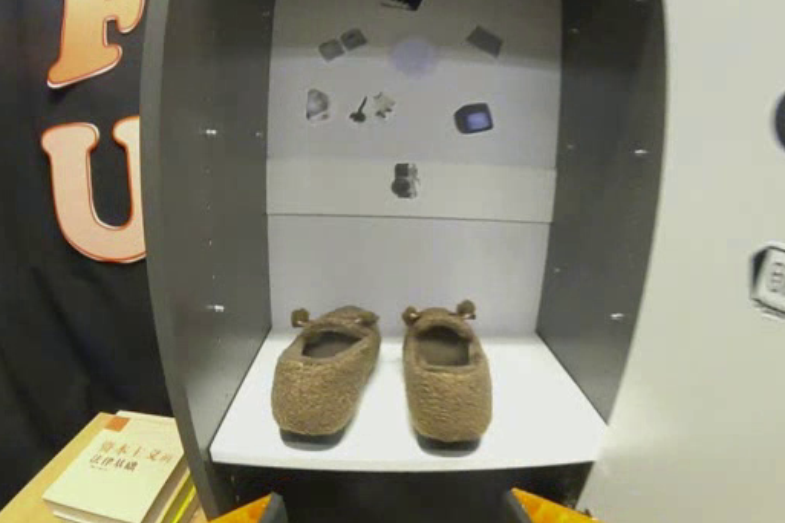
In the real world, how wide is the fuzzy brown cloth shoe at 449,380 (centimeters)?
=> about 6.8 centimeters
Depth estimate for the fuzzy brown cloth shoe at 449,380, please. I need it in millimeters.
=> about 376 millimeters
